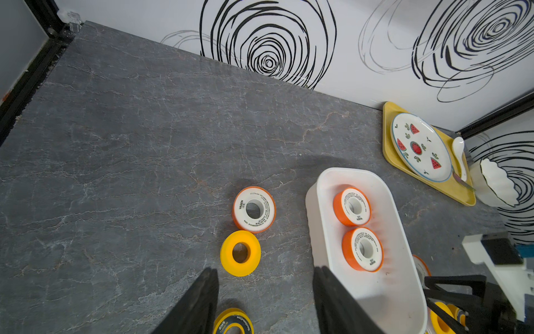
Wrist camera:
Along the gripper's axis, how far is the yellow spool at (240, 253) ahead of the jaws? A rough figure will do.
=> Around 14 centimetres to go.
For alignment with the yellow spool at (240, 253), would you move the gripper left or right?
=> Left, judging by the image.
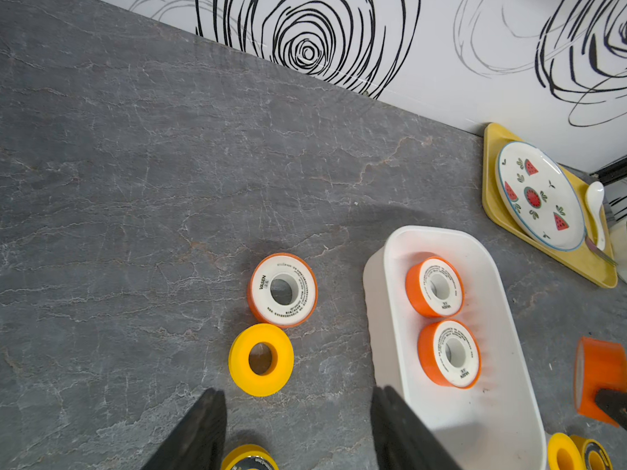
Along the gripper's axis, how far is the yellow spool at (261, 359) ahead of the jaws? A rough figure will do.
=> Around 14 centimetres to go.
For alignment with the orange spool at (282, 290), would you move the gripper left or right?
=> Left, judging by the image.
